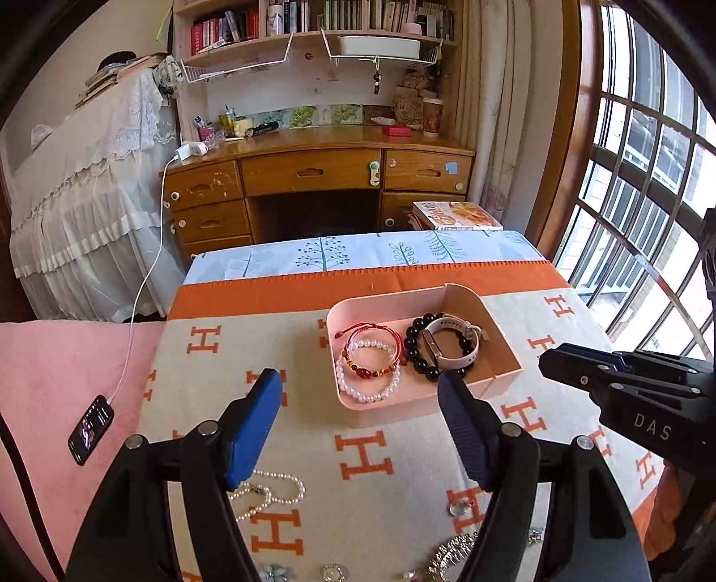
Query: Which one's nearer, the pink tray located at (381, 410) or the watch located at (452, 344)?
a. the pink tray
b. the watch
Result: a. the pink tray
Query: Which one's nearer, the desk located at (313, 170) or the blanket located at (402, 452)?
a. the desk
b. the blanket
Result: b. the blanket
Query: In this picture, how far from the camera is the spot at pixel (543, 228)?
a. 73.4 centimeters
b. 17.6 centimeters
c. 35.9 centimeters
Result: a. 73.4 centimeters
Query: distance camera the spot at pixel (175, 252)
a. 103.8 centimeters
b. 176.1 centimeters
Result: a. 103.8 centimeters
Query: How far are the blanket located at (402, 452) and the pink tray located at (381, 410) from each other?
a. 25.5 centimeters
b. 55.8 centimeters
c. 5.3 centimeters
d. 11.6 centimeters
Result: c. 5.3 centimeters
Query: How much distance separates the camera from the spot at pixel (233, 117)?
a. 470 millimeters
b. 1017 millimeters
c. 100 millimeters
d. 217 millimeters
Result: b. 1017 millimeters
